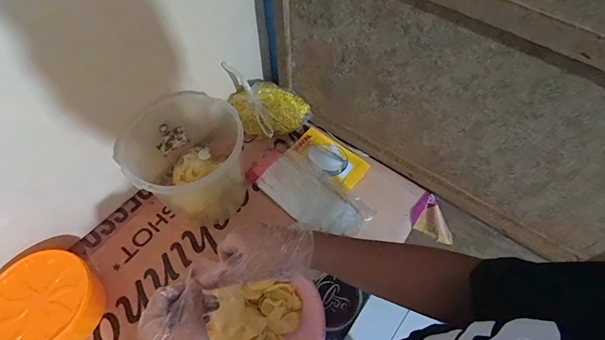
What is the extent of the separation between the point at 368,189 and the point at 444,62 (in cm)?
37.9

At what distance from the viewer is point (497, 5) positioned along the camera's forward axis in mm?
516

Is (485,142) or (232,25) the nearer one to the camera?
(485,142)

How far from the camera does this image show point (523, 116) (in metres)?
0.615

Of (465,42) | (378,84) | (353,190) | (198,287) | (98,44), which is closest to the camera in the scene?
(198,287)

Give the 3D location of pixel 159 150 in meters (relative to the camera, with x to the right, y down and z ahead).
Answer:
(-0.350, -0.049, 0.852)

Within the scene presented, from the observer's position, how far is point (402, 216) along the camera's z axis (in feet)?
2.909

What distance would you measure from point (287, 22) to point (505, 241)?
0.755m

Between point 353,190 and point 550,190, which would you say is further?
point 353,190

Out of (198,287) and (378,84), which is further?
(378,84)

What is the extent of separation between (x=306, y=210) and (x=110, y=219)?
19.67 inches

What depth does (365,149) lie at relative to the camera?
0.953 metres

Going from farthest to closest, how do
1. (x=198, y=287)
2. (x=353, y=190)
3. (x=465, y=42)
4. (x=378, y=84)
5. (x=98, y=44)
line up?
1. (x=353, y=190)
2. (x=378, y=84)
3. (x=98, y=44)
4. (x=465, y=42)
5. (x=198, y=287)

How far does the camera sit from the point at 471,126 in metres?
0.701

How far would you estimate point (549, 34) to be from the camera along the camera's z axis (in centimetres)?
48.8

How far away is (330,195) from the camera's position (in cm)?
89.3

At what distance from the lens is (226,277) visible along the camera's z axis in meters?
0.468

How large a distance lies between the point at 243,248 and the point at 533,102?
53.5 centimetres

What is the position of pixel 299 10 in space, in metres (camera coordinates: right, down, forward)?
(-0.008, -0.357, 0.778)

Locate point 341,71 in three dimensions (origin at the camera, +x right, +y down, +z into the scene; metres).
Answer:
(0.093, -0.235, 0.831)

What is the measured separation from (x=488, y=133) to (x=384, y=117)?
238 millimetres

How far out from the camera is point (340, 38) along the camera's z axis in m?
0.763

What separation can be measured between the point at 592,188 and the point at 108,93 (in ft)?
3.085
